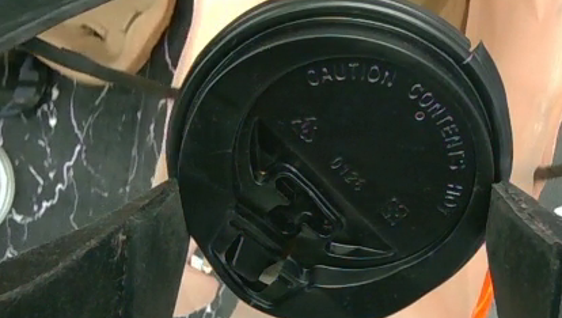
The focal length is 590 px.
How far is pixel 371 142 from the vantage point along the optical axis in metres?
0.140

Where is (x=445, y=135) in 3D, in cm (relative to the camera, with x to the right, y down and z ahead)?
(3.9, -0.6, 13.5)

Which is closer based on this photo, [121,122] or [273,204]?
[273,204]

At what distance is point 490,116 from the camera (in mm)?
134

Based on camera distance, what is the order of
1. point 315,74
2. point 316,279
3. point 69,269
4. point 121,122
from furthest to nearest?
point 121,122
point 316,279
point 315,74
point 69,269

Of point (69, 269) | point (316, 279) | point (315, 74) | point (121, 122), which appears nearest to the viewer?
point (69, 269)

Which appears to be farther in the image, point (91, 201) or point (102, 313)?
point (91, 201)

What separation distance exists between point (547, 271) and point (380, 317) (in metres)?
0.067

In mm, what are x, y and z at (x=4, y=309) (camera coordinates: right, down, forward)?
(-33, 18, 77)

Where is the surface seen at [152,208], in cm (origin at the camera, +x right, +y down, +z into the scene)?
(-2.6, 1.0, 12.7)

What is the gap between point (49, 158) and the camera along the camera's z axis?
49.9 centimetres

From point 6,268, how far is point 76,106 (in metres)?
0.418

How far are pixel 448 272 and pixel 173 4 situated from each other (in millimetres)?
346

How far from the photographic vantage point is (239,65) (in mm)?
137

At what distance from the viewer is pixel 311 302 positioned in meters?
0.156

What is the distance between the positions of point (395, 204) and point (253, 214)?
0.118 feet

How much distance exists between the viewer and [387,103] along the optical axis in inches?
5.31

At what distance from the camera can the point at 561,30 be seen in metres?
0.212

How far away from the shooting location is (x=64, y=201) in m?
0.499

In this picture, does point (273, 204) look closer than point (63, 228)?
Yes

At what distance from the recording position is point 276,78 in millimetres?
136

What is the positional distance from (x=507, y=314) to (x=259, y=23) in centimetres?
8.4
